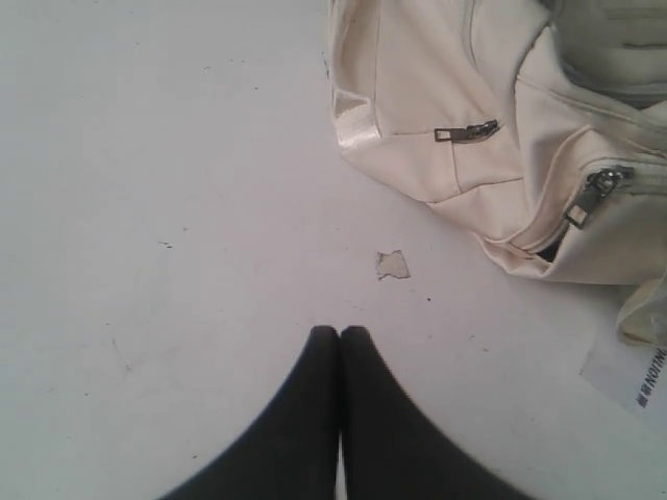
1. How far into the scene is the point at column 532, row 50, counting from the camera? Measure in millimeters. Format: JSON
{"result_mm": 242}
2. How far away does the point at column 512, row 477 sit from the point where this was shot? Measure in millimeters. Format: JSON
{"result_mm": 247}
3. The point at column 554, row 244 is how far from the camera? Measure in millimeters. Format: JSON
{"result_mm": 285}
